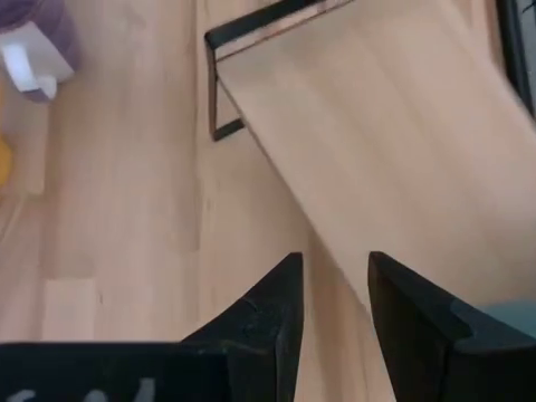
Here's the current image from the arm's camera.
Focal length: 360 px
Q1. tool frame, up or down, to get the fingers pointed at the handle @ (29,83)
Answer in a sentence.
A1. In the end effector's frame, the vertical direction toward the handle @ (29,83) is up.

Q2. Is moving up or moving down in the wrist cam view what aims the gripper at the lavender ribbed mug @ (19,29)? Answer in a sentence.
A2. In image space, the end effector points at the lavender ribbed mug @ (19,29) after moving up.

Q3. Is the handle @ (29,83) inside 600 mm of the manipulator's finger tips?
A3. Yes.

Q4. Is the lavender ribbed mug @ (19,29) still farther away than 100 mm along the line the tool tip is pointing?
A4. Yes.

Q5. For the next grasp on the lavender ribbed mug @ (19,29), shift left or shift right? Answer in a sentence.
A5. From the hand's current position, the lavender ribbed mug @ (19,29) is to the left.

